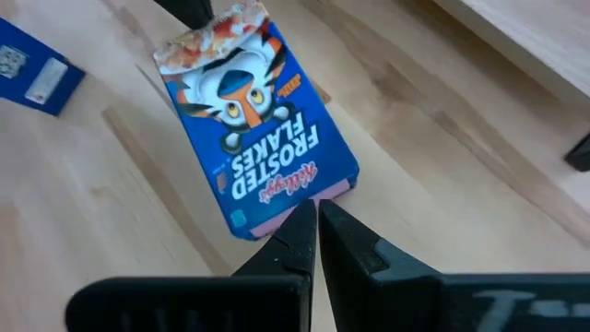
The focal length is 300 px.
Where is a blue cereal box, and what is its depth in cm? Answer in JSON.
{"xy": [277, 160], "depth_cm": 15.1}
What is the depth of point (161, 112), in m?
0.213
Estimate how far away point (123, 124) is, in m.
0.215
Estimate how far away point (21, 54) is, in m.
0.186
